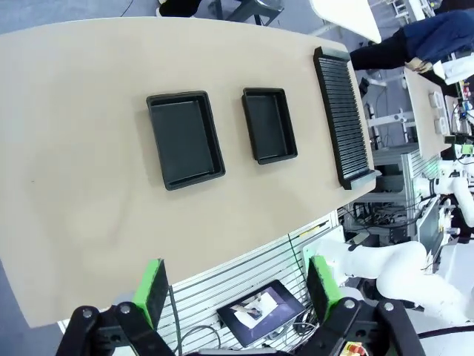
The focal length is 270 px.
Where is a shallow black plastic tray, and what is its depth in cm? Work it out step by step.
Location: (189, 155)
Edge pixels: (176, 93), (196, 183)
Apparent span = sqrt((196 - 176)**2 + (183 - 93)**2) = 92 px
True span ~ 19.1 cm
Distance = focal length * true span / apparent span = 270 * 19.1 / 92 = 56.1 cm
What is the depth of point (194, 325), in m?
0.696
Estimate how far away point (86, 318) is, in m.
0.089
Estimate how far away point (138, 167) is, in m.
0.502
